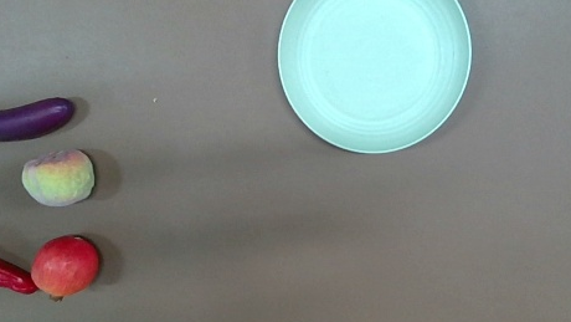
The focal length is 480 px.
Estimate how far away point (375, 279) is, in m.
0.65
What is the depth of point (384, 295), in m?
0.65
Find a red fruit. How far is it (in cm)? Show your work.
Pixel: (65, 266)
Opposite edges: (52, 240), (77, 291)
Size in the image = sqrt((77 - 52)^2 + (291 - 240)^2) = 57 px
Actual size: about 7.5 cm
Depth = focal length * actual size / size in the image = 480 * 7.5 / 57 = 63.2 cm
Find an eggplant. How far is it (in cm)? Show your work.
Pixel: (35, 119)
Opposite edges: (8, 109), (12, 140)
Size in the image = sqrt((12 - 8)^2 + (140 - 109)^2) = 31 px
Actual size: about 3.9 cm
Depth = focal length * actual size / size in the image = 480 * 3.9 / 31 = 60.4 cm
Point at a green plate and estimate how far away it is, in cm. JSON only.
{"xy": [374, 39], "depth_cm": 56.7}
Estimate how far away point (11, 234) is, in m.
0.67
